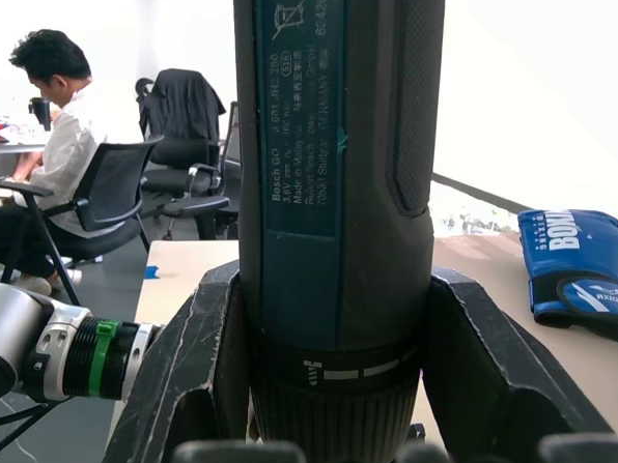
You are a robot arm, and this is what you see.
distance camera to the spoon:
Spoon not found.
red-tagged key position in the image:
No red-tagged key in this image.
estimated 3D distance, the spot at (270, 428) to the seated person at pixel (64, 166):
163.8 centimeters.
